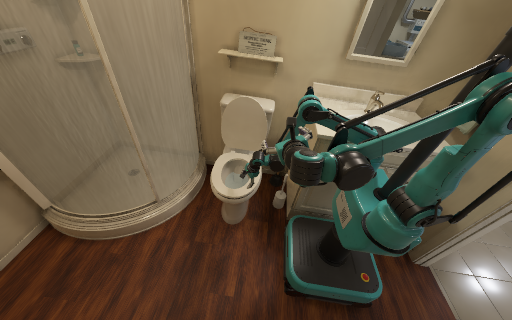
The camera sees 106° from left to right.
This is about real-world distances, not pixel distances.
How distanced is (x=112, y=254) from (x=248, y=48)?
5.419ft

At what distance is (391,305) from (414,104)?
1.37 meters

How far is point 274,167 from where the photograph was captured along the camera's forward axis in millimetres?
1011

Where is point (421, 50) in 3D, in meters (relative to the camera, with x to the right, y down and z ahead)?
(1.023, -0.677, 1.204)

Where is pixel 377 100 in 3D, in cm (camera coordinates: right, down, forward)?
(77.0, -37.7, 123.4)

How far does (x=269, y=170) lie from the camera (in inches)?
79.04

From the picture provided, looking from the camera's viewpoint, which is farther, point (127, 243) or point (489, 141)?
point (127, 243)

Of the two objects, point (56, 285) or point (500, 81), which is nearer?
point (500, 81)

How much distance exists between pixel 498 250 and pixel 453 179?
2.05 m

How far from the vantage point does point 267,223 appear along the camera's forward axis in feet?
5.28

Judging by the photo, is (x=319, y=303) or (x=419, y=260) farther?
(x=419, y=260)

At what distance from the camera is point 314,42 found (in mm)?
1242

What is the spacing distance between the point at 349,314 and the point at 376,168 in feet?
3.14

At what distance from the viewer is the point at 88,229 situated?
130.8 centimetres

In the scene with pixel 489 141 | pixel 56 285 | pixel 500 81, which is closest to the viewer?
pixel 500 81

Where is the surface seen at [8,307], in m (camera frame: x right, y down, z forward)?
(-1.354, 0.807, 1.066)

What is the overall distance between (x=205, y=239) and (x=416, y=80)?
6.086 feet

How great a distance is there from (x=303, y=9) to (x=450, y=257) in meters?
2.13

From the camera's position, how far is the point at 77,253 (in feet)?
4.26

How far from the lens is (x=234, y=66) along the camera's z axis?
1.39m

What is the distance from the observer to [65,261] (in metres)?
1.26

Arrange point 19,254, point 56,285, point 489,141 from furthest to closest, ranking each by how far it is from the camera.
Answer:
point 19,254
point 56,285
point 489,141

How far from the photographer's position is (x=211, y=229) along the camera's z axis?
152.1 cm
